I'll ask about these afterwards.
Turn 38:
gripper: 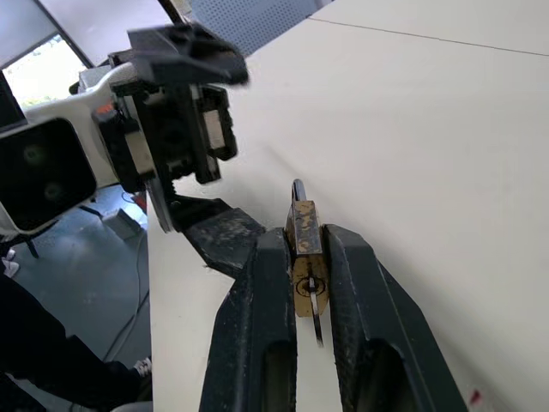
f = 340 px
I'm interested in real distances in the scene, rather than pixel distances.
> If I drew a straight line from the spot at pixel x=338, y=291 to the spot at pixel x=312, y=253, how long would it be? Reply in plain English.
Going straight from the spot at pixel x=338, y=291 to the spot at pixel x=312, y=253 covers 1.3 centimetres.
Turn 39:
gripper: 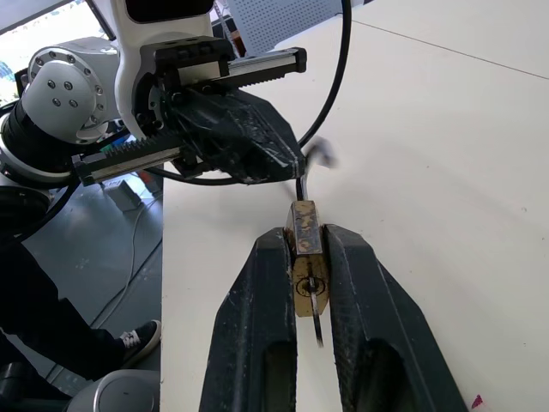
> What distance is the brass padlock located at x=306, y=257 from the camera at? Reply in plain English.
From the viewpoint of this photo, the brass padlock located at x=306, y=257 is 8.6 centimetres away.
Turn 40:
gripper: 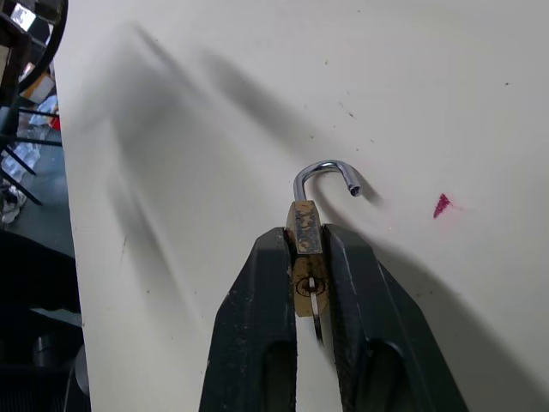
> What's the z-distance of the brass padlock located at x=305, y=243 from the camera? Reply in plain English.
In this image, the depth of the brass padlock located at x=305, y=243 is roughly 8.7 centimetres.
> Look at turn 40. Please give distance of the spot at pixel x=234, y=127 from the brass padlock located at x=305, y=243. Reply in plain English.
The distance separating the spot at pixel x=234, y=127 and the brass padlock located at x=305, y=243 is roughly 8.4 centimetres.
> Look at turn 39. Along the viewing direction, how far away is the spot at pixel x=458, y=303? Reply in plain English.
The distance from the camera to the spot at pixel x=458, y=303 is 16.7 centimetres.
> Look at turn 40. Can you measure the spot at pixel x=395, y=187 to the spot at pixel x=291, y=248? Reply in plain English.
A straight line from the spot at pixel x=395, y=187 to the spot at pixel x=291, y=248 would be 4.0 centimetres long.
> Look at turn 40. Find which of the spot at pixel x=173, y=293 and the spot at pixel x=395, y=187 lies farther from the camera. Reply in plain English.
Of the spot at pixel x=173, y=293 and the spot at pixel x=395, y=187, the one farther from the camera is the spot at pixel x=173, y=293.
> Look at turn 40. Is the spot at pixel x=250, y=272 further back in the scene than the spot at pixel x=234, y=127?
no
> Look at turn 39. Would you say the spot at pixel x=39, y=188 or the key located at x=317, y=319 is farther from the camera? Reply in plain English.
Of the spot at pixel x=39, y=188 and the key located at x=317, y=319, the one farther from the camera is the spot at pixel x=39, y=188.
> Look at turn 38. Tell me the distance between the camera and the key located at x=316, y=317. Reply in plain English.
Relative to the camera, the key located at x=316, y=317 sits at a depth of 8.9 centimetres.
